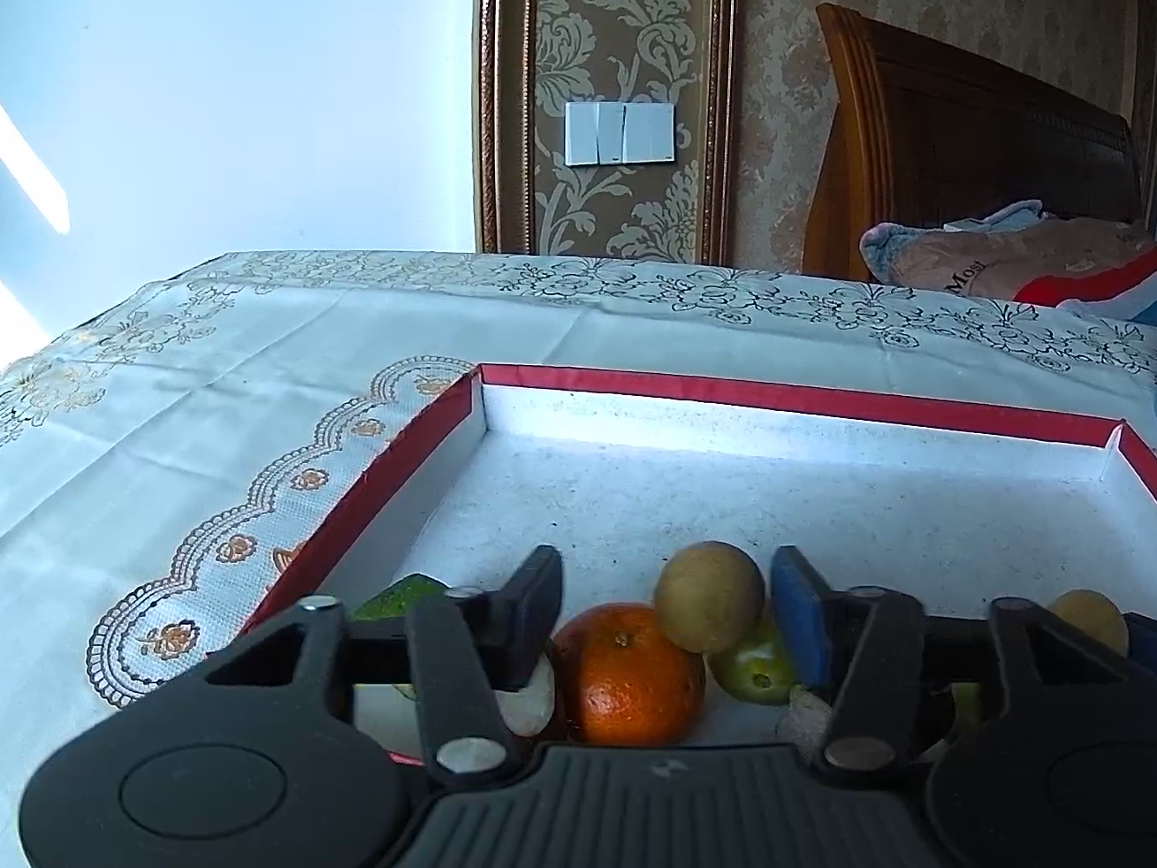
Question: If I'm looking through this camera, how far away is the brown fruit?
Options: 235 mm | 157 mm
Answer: 157 mm

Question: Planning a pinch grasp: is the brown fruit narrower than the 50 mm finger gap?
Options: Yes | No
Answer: Yes

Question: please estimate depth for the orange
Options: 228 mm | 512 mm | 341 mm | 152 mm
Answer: 152 mm

